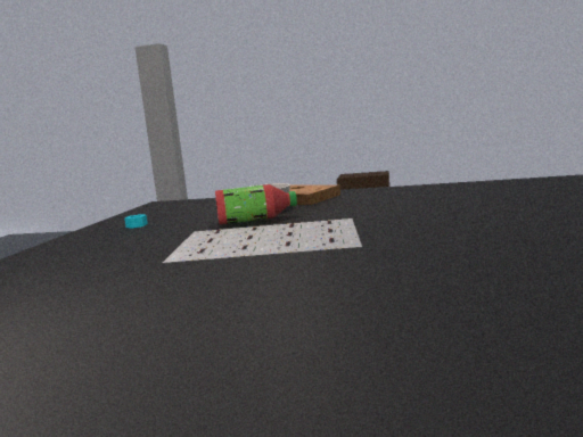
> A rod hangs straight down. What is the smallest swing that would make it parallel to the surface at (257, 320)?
90°.
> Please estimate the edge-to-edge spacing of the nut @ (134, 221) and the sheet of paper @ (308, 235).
6.4 inches.
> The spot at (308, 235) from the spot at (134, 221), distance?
16.2 inches.
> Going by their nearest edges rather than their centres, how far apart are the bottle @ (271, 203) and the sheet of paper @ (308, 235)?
1.0 inches.
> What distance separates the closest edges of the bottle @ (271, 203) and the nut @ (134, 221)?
6.4 inches.
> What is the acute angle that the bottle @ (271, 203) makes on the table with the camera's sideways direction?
10°.
